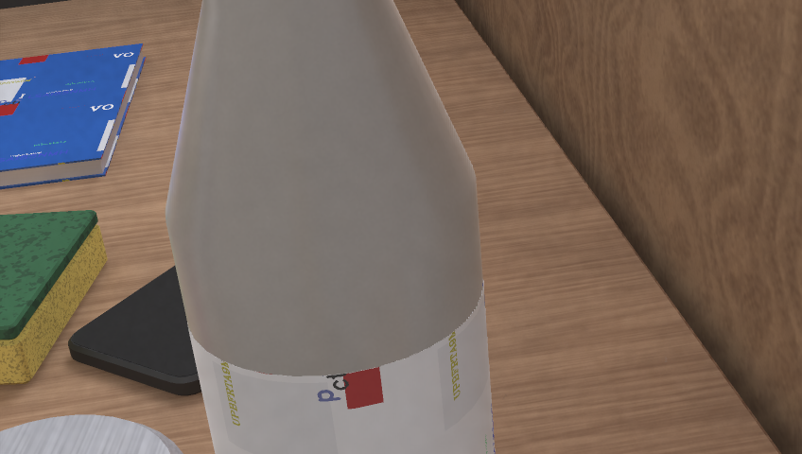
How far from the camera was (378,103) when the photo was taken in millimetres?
184

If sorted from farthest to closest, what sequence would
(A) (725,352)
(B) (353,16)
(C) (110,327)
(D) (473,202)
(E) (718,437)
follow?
(C) (110,327), (A) (725,352), (E) (718,437), (D) (473,202), (B) (353,16)

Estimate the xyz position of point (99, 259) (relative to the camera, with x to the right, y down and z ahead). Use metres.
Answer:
(-0.133, 0.014, 0.482)

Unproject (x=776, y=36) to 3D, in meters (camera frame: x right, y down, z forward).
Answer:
(0.110, -0.056, 0.319)

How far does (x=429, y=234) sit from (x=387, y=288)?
0.01m

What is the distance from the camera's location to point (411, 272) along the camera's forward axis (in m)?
0.19

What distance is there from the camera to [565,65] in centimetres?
56.6

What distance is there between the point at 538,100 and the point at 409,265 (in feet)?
1.52

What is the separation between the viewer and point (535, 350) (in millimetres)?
399

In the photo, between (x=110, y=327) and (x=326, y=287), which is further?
(x=110, y=327)

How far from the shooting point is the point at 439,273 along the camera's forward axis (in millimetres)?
195

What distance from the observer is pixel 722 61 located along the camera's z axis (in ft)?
1.19

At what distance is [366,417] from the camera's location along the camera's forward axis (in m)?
0.20

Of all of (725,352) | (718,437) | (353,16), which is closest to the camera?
(353,16)

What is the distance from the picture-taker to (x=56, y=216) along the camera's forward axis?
18.89 inches

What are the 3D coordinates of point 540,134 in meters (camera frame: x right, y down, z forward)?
(0.074, -0.049, 0.579)

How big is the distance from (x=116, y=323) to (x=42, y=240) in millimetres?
60

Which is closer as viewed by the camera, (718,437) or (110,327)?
(718,437)

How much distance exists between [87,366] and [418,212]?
10.46 inches

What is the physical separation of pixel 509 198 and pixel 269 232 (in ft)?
1.11

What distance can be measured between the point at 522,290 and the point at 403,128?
258mm

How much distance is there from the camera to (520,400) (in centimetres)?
37.3
